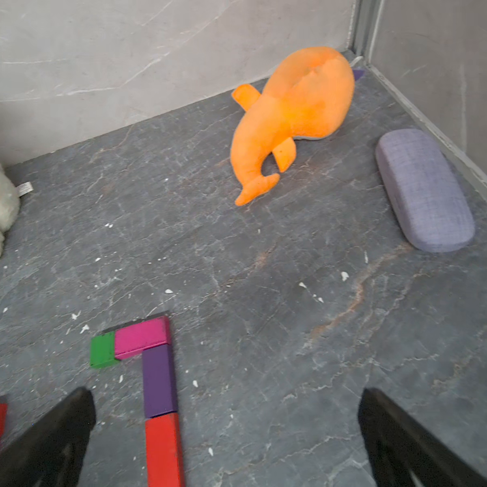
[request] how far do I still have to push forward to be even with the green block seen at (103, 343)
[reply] about 0.163 metres
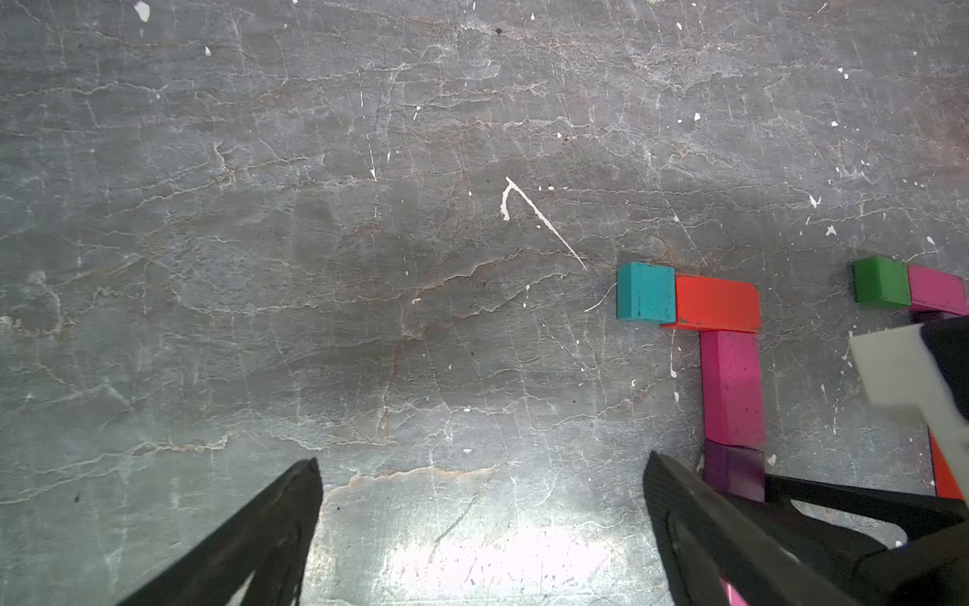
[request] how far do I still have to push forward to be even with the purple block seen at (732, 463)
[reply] about 0.066 metres
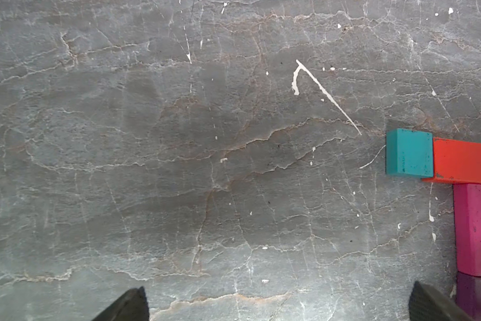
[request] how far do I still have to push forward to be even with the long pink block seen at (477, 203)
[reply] about 0.101 metres
